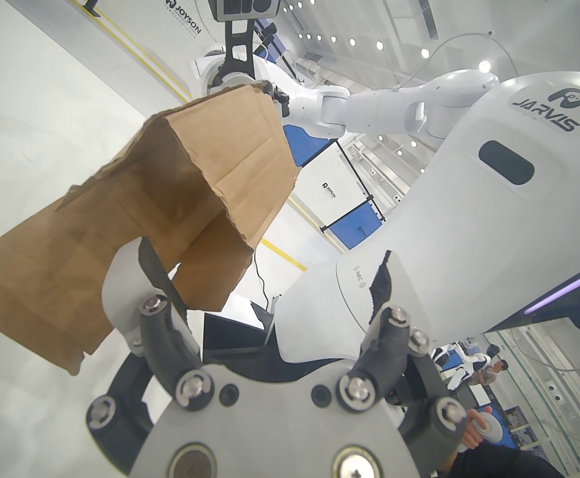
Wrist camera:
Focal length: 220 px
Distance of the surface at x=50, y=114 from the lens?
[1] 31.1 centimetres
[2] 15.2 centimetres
[1]
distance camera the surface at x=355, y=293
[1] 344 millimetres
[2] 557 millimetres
[1]
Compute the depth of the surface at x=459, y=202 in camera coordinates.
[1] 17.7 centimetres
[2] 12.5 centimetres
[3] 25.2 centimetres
[3]
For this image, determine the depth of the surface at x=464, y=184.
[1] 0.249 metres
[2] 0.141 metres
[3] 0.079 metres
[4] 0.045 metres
[1]
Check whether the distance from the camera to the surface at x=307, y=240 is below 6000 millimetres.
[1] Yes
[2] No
[1]
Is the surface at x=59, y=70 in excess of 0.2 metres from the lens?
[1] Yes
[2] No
[1]
